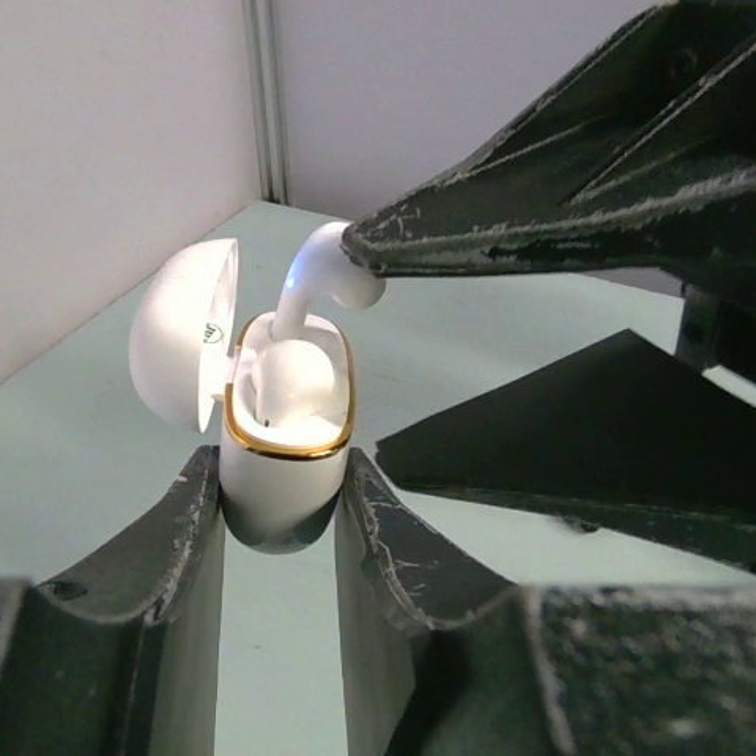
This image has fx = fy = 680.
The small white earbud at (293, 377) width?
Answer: Around 14 millimeters
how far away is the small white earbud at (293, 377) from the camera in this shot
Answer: Around 113 millimeters
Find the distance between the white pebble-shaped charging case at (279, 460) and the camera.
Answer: Around 109 millimeters
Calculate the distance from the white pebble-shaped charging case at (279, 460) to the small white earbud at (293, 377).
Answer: Around 14 millimeters
